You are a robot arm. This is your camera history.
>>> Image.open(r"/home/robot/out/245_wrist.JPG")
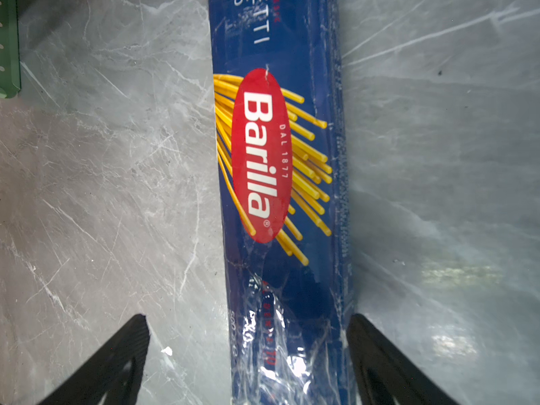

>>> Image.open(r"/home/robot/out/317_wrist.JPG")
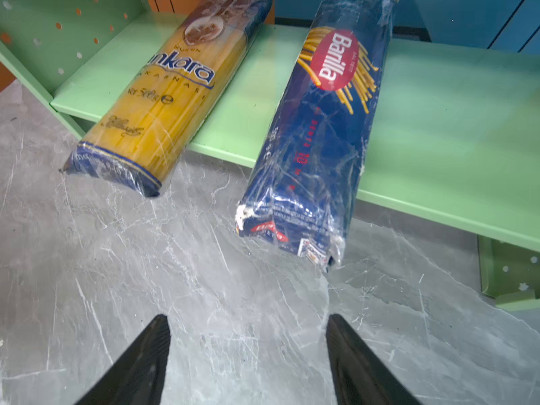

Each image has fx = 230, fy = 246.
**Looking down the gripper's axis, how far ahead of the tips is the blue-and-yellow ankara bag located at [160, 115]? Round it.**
12 centimetres

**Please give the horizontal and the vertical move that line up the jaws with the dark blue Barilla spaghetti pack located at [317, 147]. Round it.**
right 4 centimetres; up 5 centimetres

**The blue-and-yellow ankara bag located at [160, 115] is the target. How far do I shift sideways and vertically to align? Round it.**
left 7 centimetres; up 6 centimetres

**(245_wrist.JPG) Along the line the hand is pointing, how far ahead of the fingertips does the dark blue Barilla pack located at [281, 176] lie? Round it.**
4 centimetres

